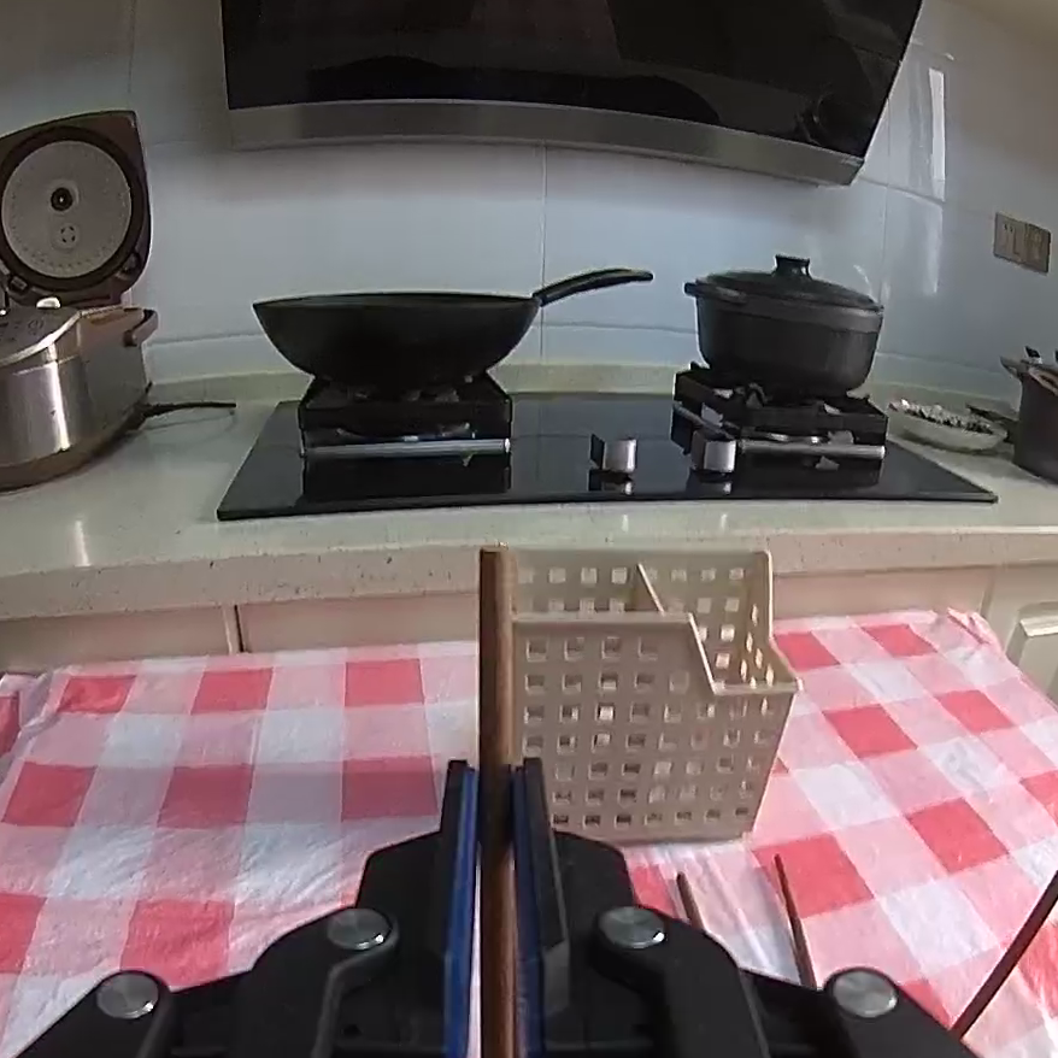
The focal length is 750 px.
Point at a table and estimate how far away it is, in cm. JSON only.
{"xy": [211, 775], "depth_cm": 44.1}
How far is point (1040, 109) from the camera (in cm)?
94.7
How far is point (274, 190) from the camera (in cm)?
90.6
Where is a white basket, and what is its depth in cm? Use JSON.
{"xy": [645, 739], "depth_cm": 35.8}
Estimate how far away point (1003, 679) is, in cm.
54.2
